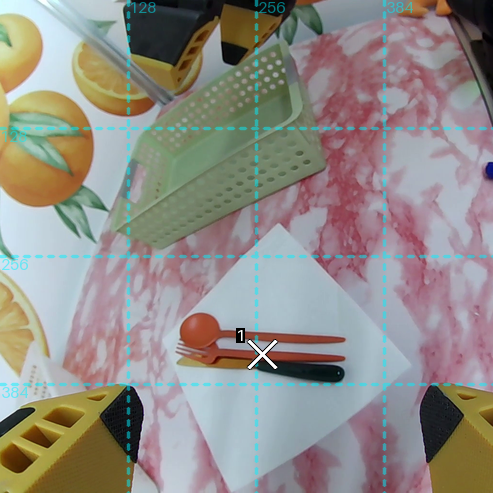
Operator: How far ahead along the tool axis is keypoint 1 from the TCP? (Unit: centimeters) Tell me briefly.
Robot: I'd say 14.4 cm.
